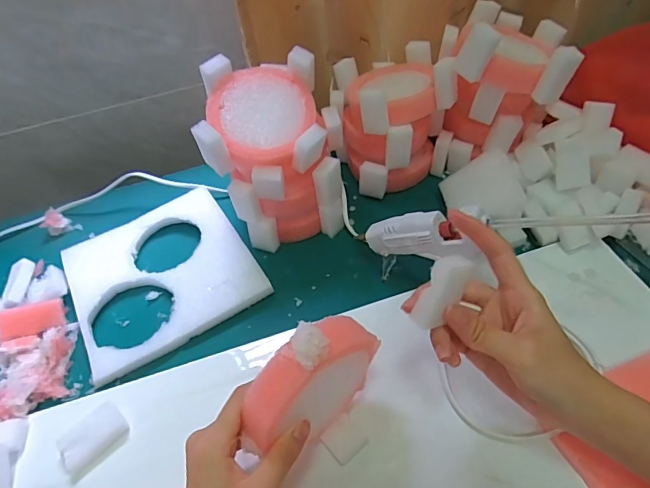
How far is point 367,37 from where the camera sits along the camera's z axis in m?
0.574

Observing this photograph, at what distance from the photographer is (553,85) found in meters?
0.415

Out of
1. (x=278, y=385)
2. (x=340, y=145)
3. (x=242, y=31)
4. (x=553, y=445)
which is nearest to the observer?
(x=278, y=385)

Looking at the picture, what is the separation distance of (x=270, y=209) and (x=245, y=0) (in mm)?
228

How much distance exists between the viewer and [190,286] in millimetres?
448

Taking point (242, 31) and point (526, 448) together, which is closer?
point (526, 448)

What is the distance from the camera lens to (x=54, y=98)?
0.618m

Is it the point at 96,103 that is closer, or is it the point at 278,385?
the point at 278,385

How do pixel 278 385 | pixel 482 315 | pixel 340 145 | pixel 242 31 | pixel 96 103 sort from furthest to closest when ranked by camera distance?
1. pixel 96 103
2. pixel 340 145
3. pixel 242 31
4. pixel 482 315
5. pixel 278 385

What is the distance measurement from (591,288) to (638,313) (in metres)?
0.040

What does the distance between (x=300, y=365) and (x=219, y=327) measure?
199 mm

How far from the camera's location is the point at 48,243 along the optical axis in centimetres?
52.4

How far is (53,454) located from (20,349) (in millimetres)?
116

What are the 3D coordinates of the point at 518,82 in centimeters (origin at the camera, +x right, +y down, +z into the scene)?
(18.4, -15.4, 42.7)

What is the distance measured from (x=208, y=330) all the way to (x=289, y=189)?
15.7 cm

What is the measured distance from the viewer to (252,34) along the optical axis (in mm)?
505

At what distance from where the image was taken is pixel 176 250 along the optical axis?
50.2 cm

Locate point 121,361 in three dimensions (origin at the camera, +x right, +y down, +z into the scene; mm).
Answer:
(-183, 106, 403)

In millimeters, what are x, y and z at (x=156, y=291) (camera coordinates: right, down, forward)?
(-175, 49, 466)

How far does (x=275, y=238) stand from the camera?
48.0cm

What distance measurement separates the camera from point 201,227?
1.628 feet

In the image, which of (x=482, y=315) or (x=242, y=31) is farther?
(x=242, y=31)

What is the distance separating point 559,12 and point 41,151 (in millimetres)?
770
